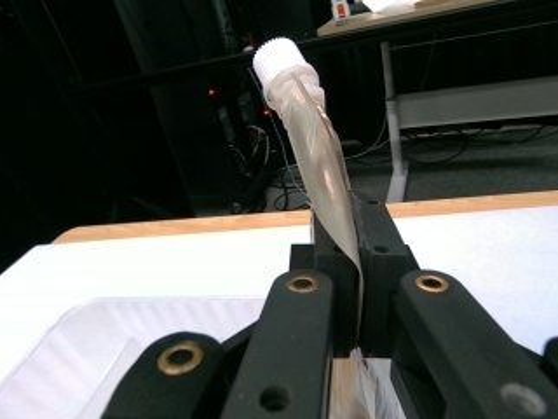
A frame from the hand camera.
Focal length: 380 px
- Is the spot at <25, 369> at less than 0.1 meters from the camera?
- No
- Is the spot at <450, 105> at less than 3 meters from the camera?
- Yes
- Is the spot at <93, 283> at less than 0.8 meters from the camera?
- Yes
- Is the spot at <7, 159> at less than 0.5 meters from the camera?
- No
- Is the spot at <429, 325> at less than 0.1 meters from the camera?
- Yes
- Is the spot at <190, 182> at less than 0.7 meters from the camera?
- No
